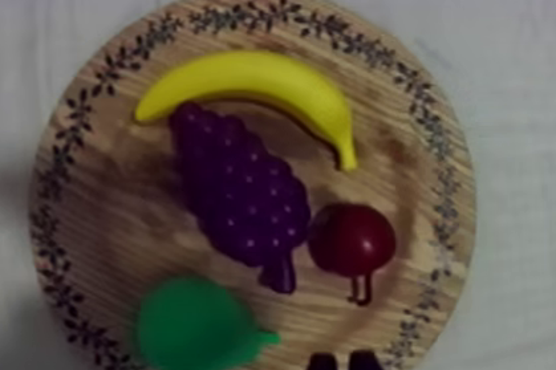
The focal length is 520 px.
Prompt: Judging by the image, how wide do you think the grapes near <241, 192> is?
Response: About 65 millimetres.

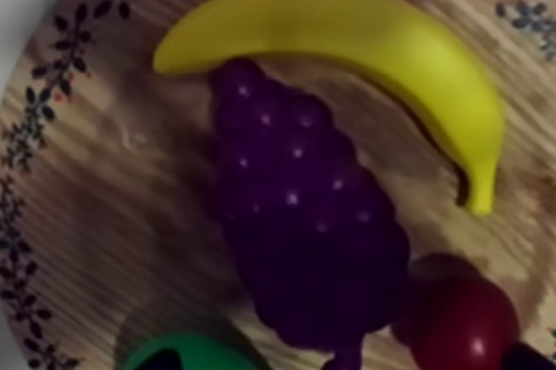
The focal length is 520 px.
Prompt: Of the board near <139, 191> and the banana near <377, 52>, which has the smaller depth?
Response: The nearer one is the banana.

